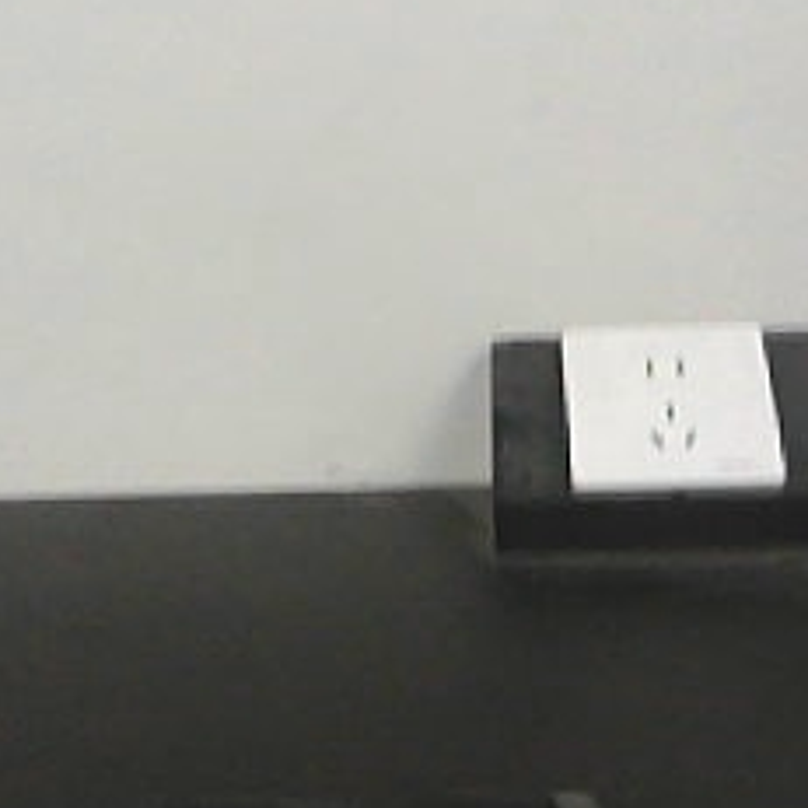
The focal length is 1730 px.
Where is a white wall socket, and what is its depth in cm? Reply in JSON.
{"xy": [669, 404], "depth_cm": 69.2}
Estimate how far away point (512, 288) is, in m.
0.762
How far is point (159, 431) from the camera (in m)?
0.794
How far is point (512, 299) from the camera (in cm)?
76.4
